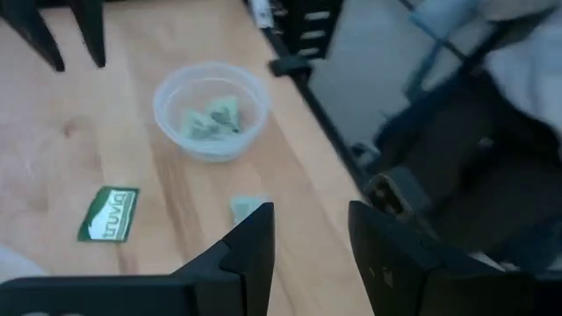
- Where along the depth axis is point (3, 132), counting from the camera?
- 282mm
- What depth would a depth sensor at the camera report for point (137, 118)?
- 311mm
- Looking at this photo, what's the depth of point (218, 162)?
- 296mm
- How much distance separates the camera from point (432, 233)?
- 243mm
- Give the depth of point (211, 153) relative to the camera.
- 260mm
